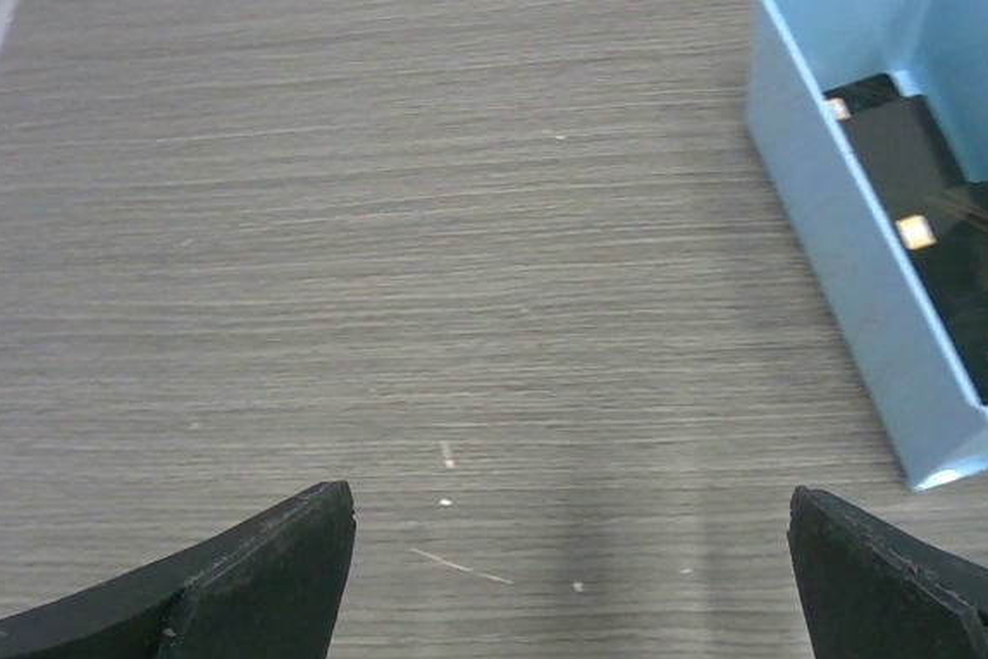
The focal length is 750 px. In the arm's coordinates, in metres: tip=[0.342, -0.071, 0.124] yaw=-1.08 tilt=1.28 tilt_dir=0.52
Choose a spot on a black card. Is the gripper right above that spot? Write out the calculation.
Black card: pixel (901, 145)
Where the gripper would land: (601, 596)
Offset right in the picture ≈ 0.111 m
Offset up in the picture ≈ 0.149 m
Picture right, in the arm's axes = (cos(yaw), sin(yaw)) = (cos(-1.08), sin(-1.08)) = (0.471, -0.882)
Picture up, in the arm's axes = (-sin(yaw), cos(yaw)) = (0.882, 0.471)
Move = offset right × picture right + offset up × picture up = 0.111 × (0.471, -0.882) + 0.149 × (0.882, 0.471) = (0.184, -0.028) m
New position = tip + move = (0.342, -0.071) + (0.184, -0.028) = (0.526, -0.099) m
Distance to move = √(0.184² + (-0.028)²) = 0.186 m
Lined up (within 0.02 m)? 0.186 ≥ 0.02, so no
